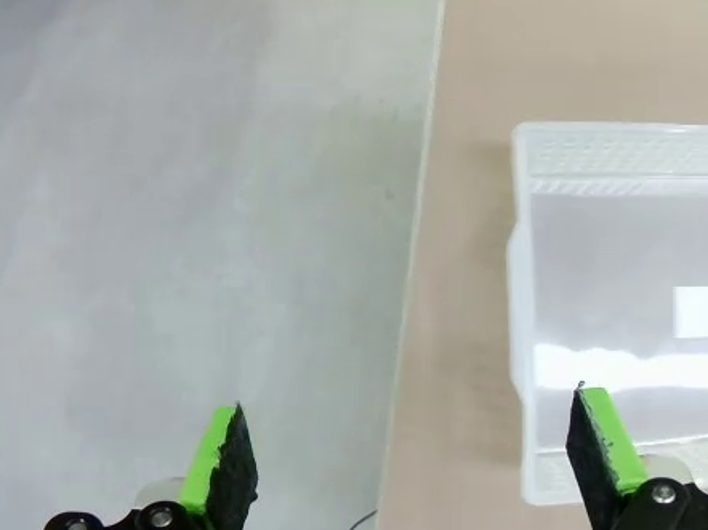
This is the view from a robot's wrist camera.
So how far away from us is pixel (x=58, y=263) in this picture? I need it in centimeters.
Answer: 142.1cm
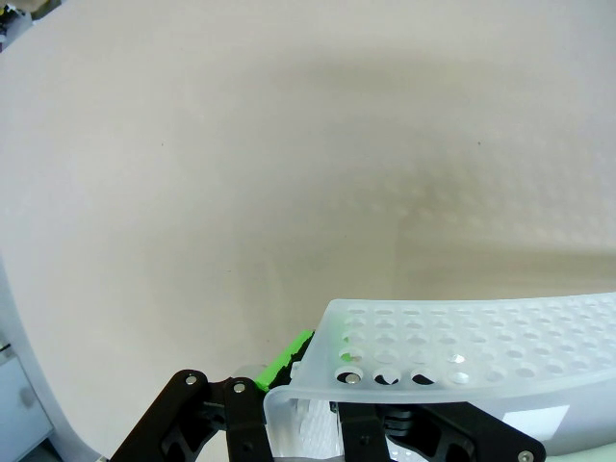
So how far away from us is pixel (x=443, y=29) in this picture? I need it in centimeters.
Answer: 13.5cm
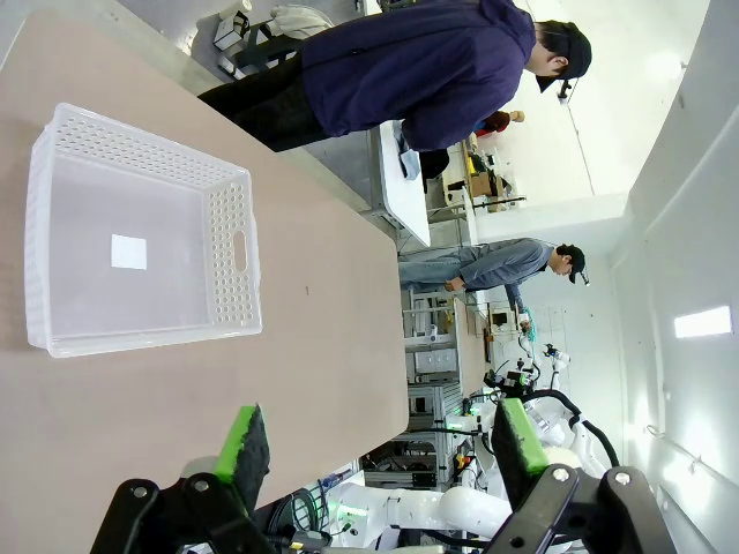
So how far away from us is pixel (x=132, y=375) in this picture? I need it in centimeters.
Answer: 38.6cm
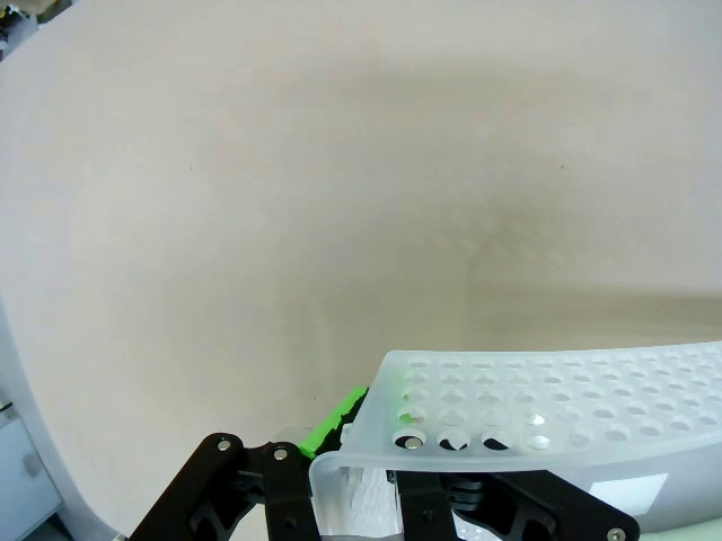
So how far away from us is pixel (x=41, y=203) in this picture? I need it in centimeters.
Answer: 25.5cm
